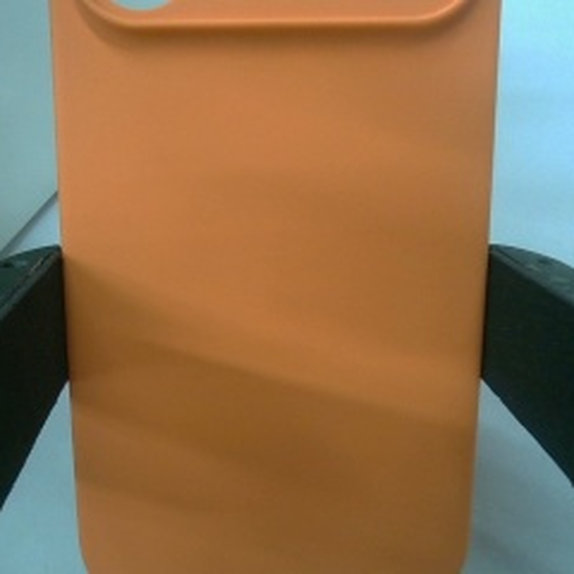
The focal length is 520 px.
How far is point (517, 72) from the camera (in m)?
0.192
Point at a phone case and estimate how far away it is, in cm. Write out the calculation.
Pixel: (278, 125)
Opposite edges: (68, 287), (484, 287)
Size in pixels = 484 − 68 = 416 px
True size ≈ 6.9 cm
Depth = focal length × true size ÷ size in pixels = 520 × 6.9 ÷ 416 = 8.6 cm
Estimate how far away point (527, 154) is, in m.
0.170
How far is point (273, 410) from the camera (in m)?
0.089
